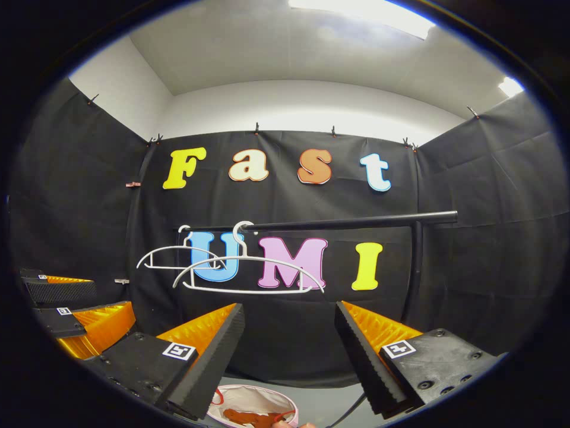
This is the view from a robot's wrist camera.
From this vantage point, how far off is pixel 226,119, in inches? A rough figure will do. 57 inches
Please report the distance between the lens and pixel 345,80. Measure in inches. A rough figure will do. 66 inches
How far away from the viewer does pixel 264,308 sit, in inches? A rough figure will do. 33 inches
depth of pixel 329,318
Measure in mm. 840 millimeters
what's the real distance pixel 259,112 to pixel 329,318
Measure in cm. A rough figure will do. 188 centimeters
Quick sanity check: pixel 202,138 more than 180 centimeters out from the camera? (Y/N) N
